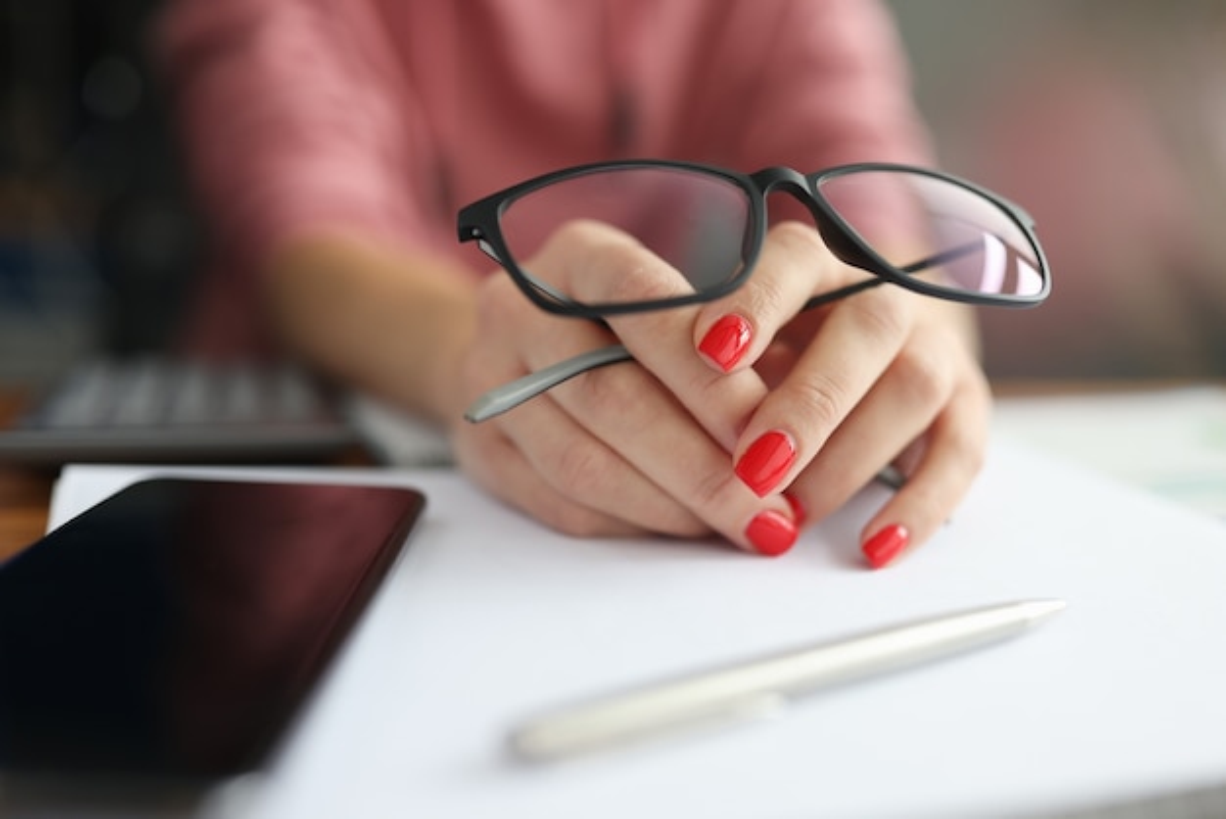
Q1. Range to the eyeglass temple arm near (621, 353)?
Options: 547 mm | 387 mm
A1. 387 mm

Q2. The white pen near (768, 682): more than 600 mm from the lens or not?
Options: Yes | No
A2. No

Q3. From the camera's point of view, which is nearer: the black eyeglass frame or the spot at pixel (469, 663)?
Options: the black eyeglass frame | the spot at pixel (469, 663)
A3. the spot at pixel (469, 663)

